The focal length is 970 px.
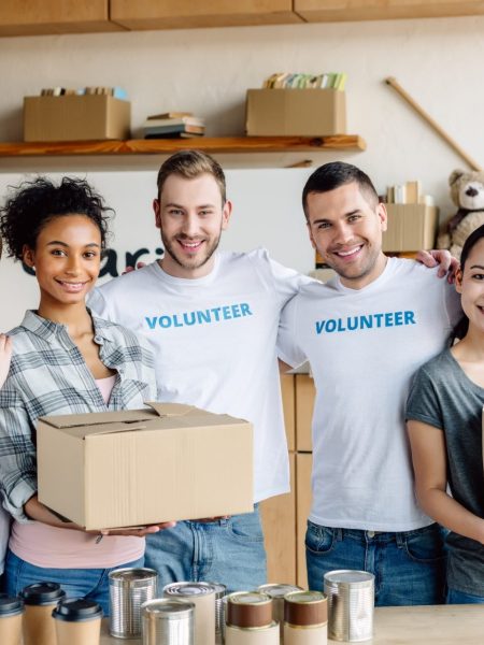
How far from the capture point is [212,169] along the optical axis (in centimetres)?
213

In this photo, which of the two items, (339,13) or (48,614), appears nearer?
(48,614)

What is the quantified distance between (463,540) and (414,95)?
2.75 metres

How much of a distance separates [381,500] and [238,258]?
2.16 ft

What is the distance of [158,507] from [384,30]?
3.24 meters

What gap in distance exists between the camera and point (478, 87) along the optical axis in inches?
162

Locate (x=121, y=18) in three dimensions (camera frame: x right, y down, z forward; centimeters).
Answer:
(-51, -128, 407)

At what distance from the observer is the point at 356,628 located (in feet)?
4.75

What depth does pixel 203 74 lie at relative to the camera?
431cm

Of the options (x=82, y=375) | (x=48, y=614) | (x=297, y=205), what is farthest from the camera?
(x=297, y=205)

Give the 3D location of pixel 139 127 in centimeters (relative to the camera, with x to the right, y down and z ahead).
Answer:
(-46, -87, 433)

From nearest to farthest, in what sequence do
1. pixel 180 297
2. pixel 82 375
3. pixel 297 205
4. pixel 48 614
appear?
pixel 48 614 → pixel 82 375 → pixel 180 297 → pixel 297 205

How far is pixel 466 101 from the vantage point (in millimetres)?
4125

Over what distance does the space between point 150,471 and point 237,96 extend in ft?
10.3

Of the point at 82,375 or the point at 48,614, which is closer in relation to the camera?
the point at 48,614

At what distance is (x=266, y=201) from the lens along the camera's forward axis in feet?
11.6

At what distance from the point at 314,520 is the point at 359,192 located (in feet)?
2.25

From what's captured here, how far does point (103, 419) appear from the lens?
146 cm

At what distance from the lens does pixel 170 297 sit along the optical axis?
82.2 inches

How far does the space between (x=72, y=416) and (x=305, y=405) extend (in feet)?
5.89

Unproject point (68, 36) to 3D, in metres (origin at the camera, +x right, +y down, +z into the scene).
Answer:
(-0.79, -1.30, 4.38)

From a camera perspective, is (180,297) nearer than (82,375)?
No

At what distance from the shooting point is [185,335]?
205 centimetres
